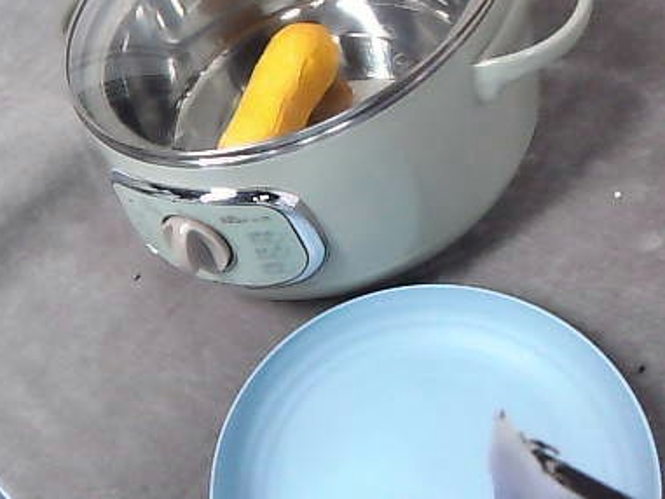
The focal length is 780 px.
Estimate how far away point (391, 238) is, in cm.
39.8
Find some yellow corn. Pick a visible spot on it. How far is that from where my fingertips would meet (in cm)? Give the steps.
Where the fingertips would meet: pixel (226, 452), depth ≈ 13.4 cm
Yellow corn: pixel (295, 68), depth ≈ 44.8 cm
Ahead = object depth - fingertip depth = 44.8 - 13.4 = 31.4 cm
Right of the fingertips ≈ 3.9 cm
Down from the fingertips ≈ -15.8 cm
Total distance = √(ahead² + right² + down²) = √(31.4² + 3.9² + (-15.8)²) = 35.4 cm
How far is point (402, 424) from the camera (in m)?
0.39
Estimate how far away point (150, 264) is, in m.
0.53
